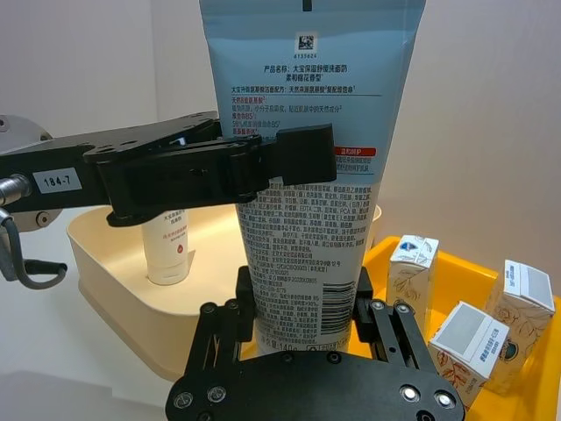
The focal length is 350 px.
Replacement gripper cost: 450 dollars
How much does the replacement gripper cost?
450 dollars
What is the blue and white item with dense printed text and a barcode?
A squeeze tube of face wash
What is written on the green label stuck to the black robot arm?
The label on the black arm is white, not green, and it reads 184-7.
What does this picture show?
A black robotic gripper holds a blue and white squeeze tube in front of another black arm, with a cream bin and an orange bin of small cartons behind.
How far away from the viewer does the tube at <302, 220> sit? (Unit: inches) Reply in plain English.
It's about 5.6 in away.
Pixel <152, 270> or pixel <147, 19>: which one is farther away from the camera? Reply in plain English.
Pixel <147, 19>, it's more distant.
